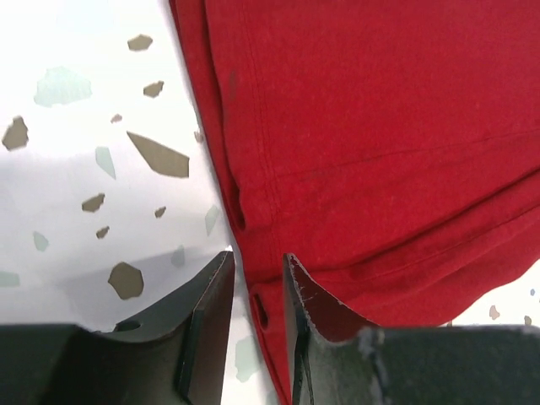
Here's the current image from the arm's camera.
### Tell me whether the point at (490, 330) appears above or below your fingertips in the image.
below

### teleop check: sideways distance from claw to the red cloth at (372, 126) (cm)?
6.9 centimeters right

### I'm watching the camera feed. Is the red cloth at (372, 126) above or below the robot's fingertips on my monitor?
above

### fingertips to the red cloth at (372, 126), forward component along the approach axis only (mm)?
around 92 millimeters

